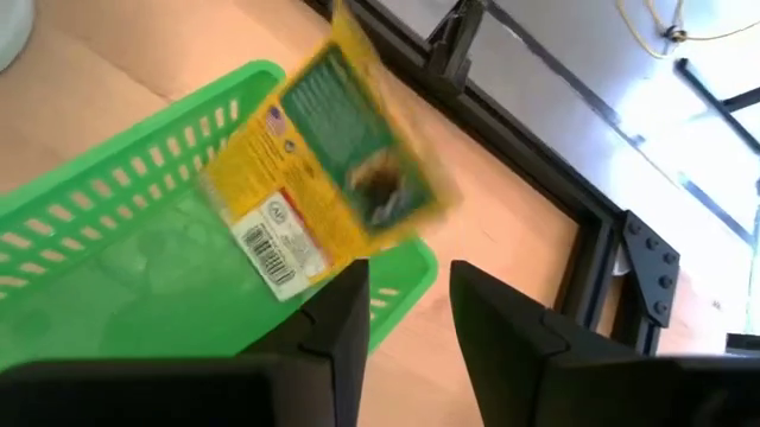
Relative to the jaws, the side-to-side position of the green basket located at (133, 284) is 11.7 centimeters left.
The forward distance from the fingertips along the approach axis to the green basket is 4.8 centimeters.
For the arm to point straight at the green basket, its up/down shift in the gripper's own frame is 3.2 centimeters down.
